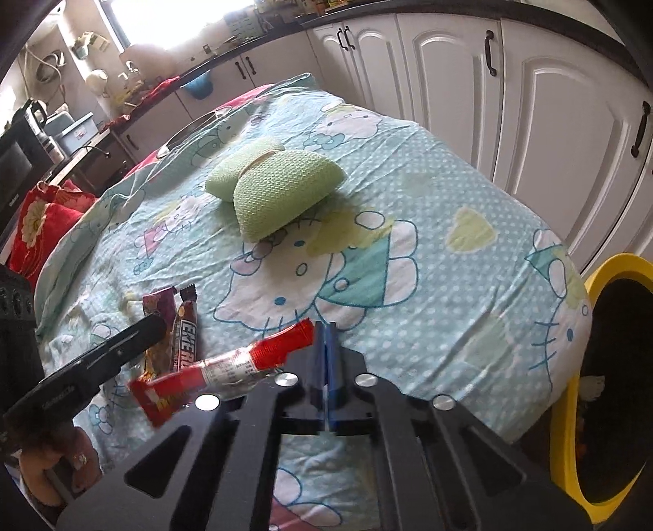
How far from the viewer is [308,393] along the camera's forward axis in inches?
2.99

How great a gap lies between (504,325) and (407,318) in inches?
2.03

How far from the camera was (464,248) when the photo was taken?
12.9 cm

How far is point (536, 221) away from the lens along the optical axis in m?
0.13

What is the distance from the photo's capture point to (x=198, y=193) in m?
0.25

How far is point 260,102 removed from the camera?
34.8 centimetres

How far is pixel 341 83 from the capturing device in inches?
44.47

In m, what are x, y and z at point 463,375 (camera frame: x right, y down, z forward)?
(0.063, 0.048, 0.093)

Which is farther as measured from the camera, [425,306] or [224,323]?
[224,323]

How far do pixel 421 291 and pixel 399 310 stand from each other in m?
0.02

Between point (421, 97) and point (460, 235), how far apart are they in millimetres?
842

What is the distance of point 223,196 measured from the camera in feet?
0.67

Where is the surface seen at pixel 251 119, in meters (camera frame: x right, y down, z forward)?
(-0.114, -0.231, 0.331)

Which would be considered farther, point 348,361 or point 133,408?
point 133,408

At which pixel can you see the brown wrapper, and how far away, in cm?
(185, 333), 14.1 cm

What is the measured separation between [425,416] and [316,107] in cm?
34.5

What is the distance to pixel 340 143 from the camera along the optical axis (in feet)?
0.72
